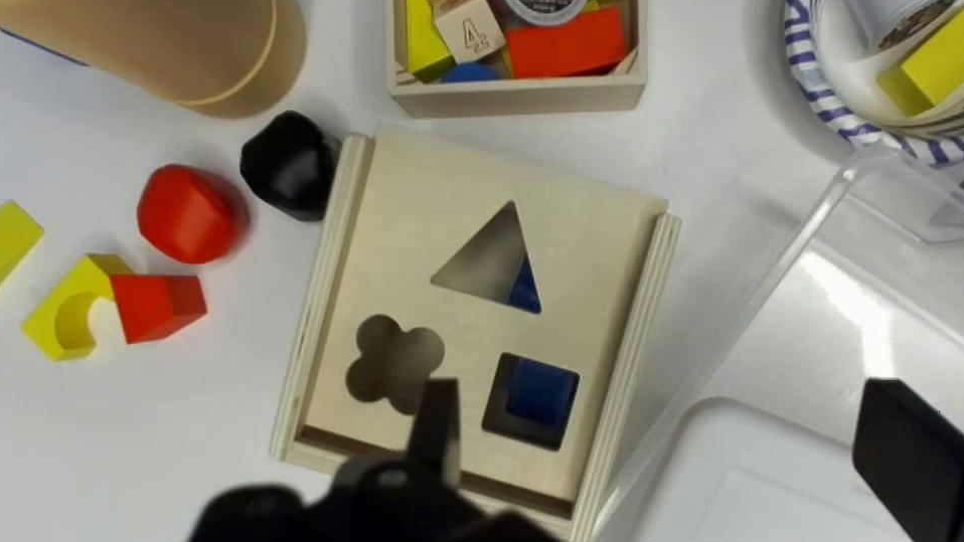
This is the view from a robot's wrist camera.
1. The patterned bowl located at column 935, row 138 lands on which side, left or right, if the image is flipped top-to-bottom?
Right.
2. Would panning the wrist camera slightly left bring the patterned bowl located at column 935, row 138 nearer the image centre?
No.
